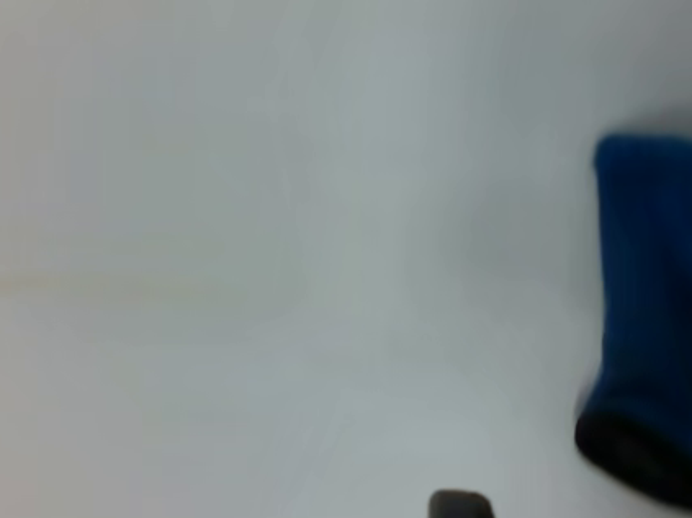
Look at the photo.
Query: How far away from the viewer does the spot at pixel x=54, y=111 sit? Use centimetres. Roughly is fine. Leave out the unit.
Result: 30
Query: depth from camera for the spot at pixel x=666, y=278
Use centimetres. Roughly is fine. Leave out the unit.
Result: 29
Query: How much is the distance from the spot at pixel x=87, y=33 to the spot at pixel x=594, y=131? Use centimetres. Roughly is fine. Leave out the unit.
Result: 15
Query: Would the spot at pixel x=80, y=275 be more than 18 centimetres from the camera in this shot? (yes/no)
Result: Yes
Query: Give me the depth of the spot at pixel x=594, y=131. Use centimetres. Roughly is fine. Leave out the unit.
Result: 29
